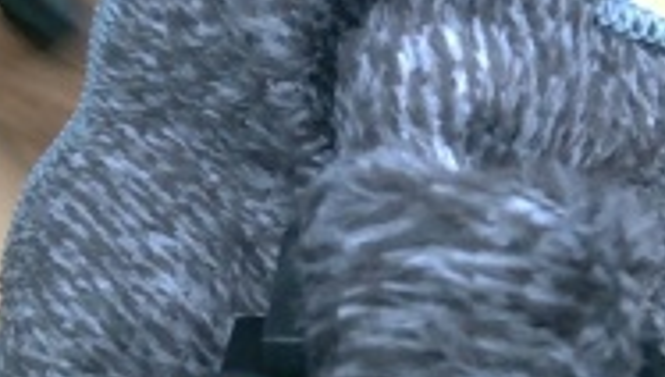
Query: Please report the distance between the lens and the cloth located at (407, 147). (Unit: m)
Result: about 0.084 metres
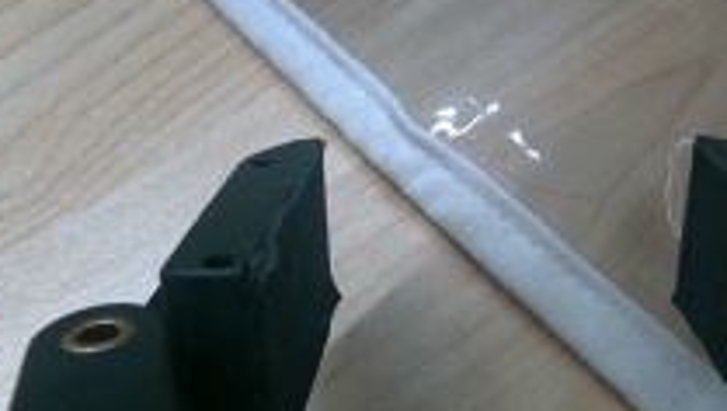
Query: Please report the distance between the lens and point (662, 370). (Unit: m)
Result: about 0.105 metres
